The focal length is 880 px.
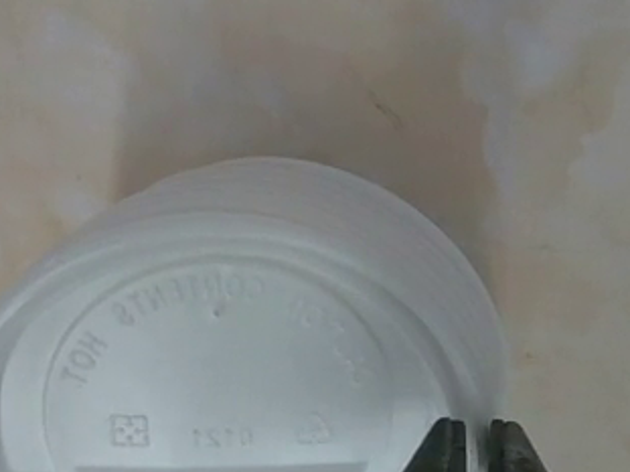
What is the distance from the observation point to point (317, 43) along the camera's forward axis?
0.173m

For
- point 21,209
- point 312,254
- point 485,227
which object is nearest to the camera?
point 312,254

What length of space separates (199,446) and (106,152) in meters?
0.068

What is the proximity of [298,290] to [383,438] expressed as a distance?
0.031 m

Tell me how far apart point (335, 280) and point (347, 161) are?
0.034 m

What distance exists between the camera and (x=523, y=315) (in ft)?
0.578

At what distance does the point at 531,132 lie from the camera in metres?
0.163

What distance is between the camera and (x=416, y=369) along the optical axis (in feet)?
0.505

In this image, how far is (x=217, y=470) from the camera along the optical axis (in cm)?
16.7

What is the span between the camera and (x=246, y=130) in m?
0.185

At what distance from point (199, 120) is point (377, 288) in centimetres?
5.9

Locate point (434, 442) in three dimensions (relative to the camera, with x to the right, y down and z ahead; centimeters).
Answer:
(1.8, 3.0, 12.6)

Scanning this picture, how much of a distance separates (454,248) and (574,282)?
25mm

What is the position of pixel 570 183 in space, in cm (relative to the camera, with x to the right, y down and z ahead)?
(4.9, -1.0, 16.4)

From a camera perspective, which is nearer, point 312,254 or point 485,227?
point 312,254

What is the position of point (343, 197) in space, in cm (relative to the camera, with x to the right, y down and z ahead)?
(0.6, -0.7, 16.8)

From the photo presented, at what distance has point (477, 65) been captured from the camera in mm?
163

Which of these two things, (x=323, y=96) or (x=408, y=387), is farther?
(x=323, y=96)

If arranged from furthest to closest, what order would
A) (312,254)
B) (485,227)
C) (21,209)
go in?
(21,209)
(485,227)
(312,254)

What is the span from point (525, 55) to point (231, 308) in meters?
0.070

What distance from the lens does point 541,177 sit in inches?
6.52

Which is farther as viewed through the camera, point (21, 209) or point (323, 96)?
point (21, 209)

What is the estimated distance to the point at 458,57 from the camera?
16.4 centimetres
